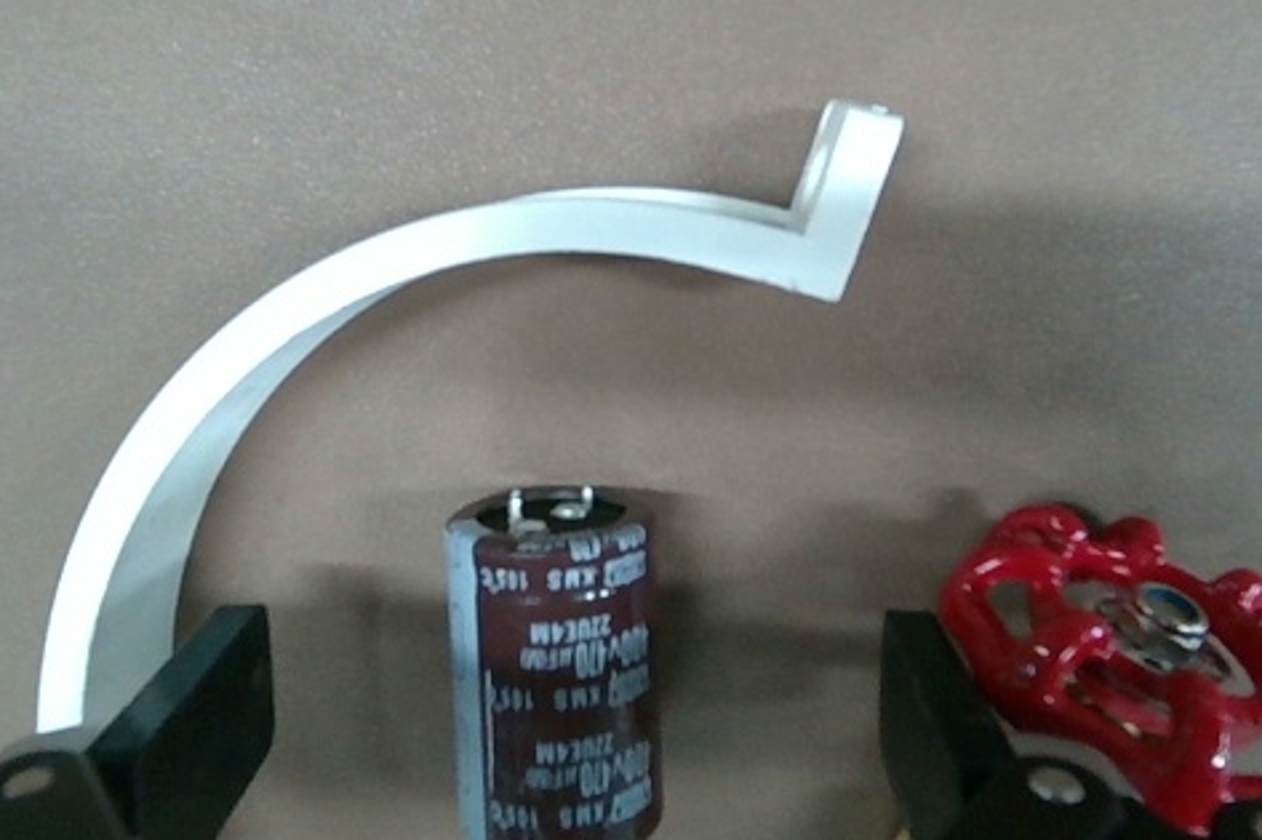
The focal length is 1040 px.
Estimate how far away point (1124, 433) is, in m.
0.158
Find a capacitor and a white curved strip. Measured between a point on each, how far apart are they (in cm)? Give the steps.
Capacitor: at (553, 585), depth ≈ 13.6 cm
White curved strip: at (113, 609), depth ≈ 14.8 cm
Gap across the image ≈ 6.5 cm
Depth gap = 14.8 - 13.6 = 1.2 cm
Total distance = √(gap across the image² + depth gap²) = √(6.5² + 1.2²) = 6.6 cm
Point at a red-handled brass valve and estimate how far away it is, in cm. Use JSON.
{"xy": [1145, 662], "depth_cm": 12.3}
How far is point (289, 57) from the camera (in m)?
0.162
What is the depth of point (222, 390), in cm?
14.2
